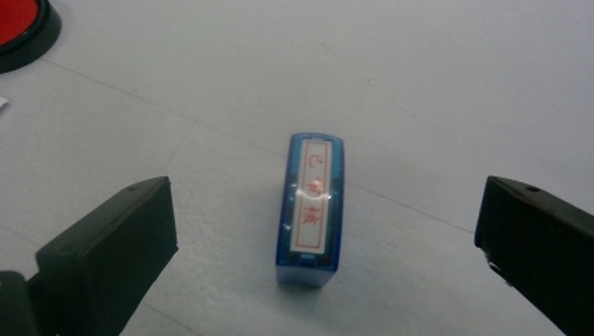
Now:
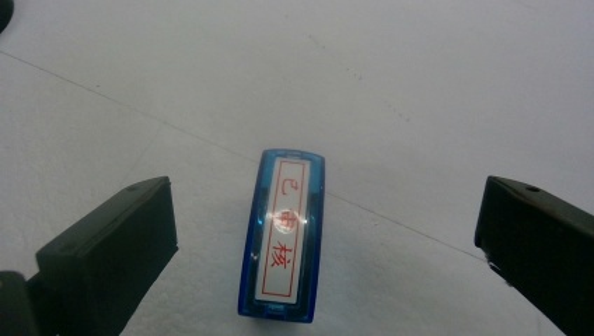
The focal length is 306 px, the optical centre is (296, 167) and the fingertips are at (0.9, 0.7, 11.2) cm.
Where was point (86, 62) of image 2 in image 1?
[125, 70]
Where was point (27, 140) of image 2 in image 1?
[76, 138]
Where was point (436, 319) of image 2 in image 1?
[443, 290]
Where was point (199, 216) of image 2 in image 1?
[229, 201]
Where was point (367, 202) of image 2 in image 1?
[379, 188]
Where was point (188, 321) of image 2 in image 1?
[222, 292]
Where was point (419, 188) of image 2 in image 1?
[425, 175]
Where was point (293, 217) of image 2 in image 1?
[320, 186]
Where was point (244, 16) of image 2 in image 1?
[263, 27]
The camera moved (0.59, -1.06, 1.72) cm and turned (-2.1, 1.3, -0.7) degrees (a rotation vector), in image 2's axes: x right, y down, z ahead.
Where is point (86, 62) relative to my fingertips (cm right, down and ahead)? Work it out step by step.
Same point in image 1: (125, 70)
Lens distortion: small
Without the rotation = (125, 70) rotated by (2.1, -1.3, 0.7) degrees = (115, 54)
Parallax in x = 115 − 86 = 29 px
Pixels from centre = 115 − 296 = -181 px
Depth = (focal length × move right − pixels from centre × move ahead) / parallax = (306 × 0.59 − (-181) × 1.72) / 29 = (180.54 − (-311.32)) / 29 = 491.86 / 29 = 17.0 cm
Right of the camera = (x − centre x) × depth / focal length = (86 − 296) × 17.0 / 306 = -11.7 cm
Down from the camera = (y − centre y) × depth / focal length = (62 − 167) × 17.0 / 306 = -5.8 cm
From the fingertips = (right, down, depth) − fingertips = (-11.7, -5.8, 17.0) − (0.9, 0.7, 11.2) = (-12.6, -6.5, 5.8) cm
Between the fingers? no
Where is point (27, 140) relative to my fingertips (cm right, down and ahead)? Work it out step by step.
Same point in image 1: (76, 138)
Lens distortion: small
Without the rotation = (76, 138) rotated by (2.1, -1.3, 0.7) degrees = (65, 123)
Parallax in x = 65 − 27 = 38 px
Pixels from centre = 65 − 296 = -231 px
Depth = (focal length × move right − pixels from centre × move ahead) / parallax = (306 × 0.59 − (-231) × 1.72) / 38 = (180.54 − (-397.32)) / 38 = 577.86 / 38 = 15.2 cm
Right of the camera = (x − centre x) × depth / focal length = (27 − 296) × 15.2 / 306 = -13.4 cm
Down from the camera = (y − centre y) × depth / focal length = (140 − 167) × 15.2 / 306 = -1.3 cm
From the fingertips = (right, down, depth) − fingertips = (-13.4, -1.3, 15.2) − (0.9, 0.7, 11.2) = (-14.3, -2.0, 4.0) cm
Between the fingers? no
